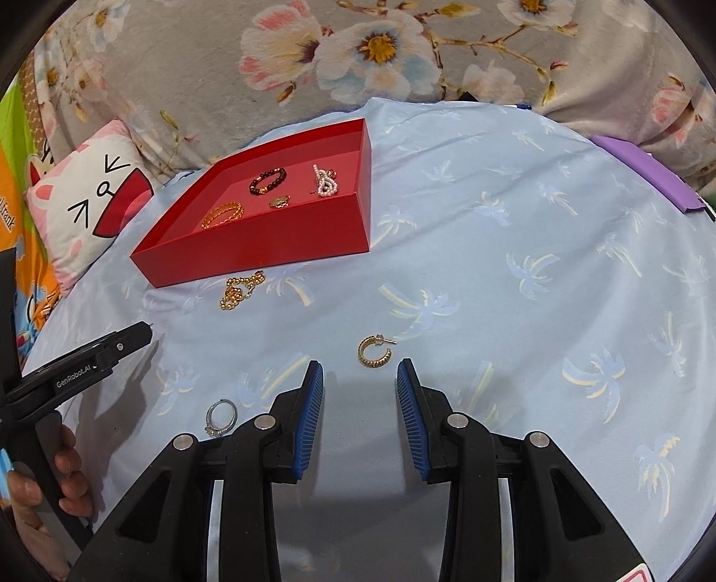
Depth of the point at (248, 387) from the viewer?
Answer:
roughly 0.146 metres
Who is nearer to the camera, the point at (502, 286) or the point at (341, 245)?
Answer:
the point at (502, 286)
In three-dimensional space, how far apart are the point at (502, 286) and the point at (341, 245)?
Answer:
roughly 0.115 metres
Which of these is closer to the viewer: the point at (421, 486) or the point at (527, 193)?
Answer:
the point at (421, 486)
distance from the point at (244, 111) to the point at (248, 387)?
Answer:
roughly 0.565 metres
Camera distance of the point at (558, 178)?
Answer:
roughly 0.231 metres
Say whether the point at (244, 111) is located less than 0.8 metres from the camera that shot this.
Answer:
yes
